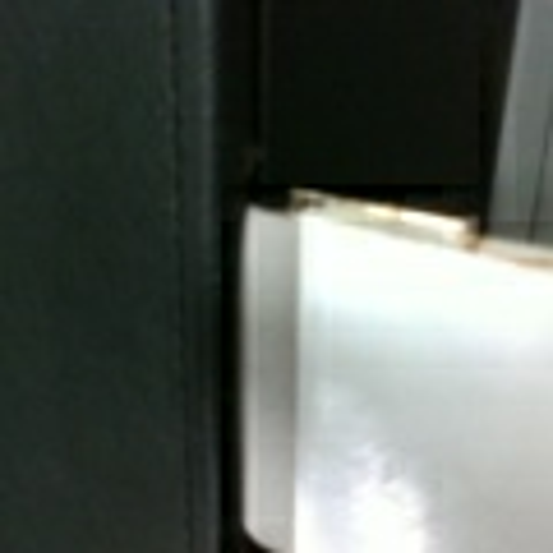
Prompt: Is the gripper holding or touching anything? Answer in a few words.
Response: Can't tell; no gripper is clearly visible.

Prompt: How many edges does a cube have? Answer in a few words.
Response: Twelve edges.

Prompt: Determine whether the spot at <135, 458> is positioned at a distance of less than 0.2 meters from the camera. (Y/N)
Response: Y.

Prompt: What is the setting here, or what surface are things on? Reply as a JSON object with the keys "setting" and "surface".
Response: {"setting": "unclear, a tight close-up with a mostly dark background", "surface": "not identifiable"}

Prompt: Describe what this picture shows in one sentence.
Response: It is a blurry close-up of a glossy white, box-like object with a rounded edge, next to a dark panel with a stitched-looking line, against a mostly black background.

